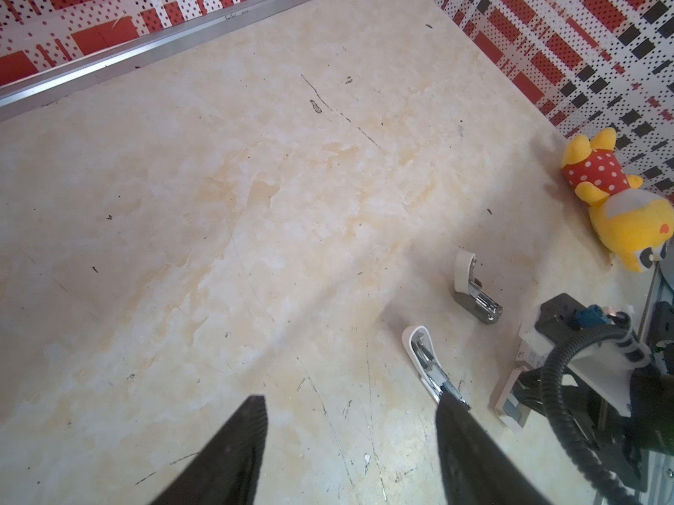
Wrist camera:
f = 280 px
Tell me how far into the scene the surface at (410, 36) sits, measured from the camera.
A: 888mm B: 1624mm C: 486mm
C: 486mm
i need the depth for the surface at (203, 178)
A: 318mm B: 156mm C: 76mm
A: 318mm
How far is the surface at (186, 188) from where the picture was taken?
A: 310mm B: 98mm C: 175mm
A: 310mm
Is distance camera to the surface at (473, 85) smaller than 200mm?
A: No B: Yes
A: No
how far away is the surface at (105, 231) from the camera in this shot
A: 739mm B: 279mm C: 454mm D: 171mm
B: 279mm
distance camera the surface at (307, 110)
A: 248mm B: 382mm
B: 382mm
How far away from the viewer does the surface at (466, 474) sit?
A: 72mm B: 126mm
A: 72mm
